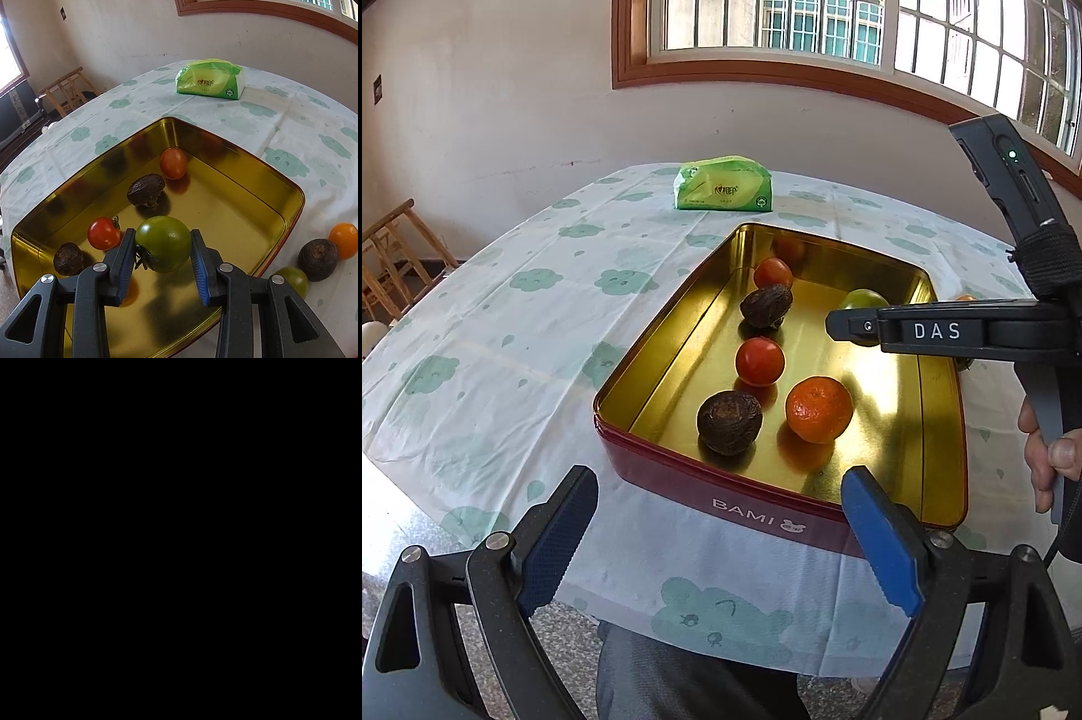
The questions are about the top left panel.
What is the depth value of the round green tomato at pixel (163,244), in mm?
It's roughly 96 mm from the lens.
Between the surface at (195,260) and the gold-lined rectangular tin at pixel (263,182), which is further from where the shot was taken?
The gold-lined rectangular tin at pixel (263,182) is the farther one.
Depth to the surface at (48,110), please. Use mm.
Roughly 1668 mm.
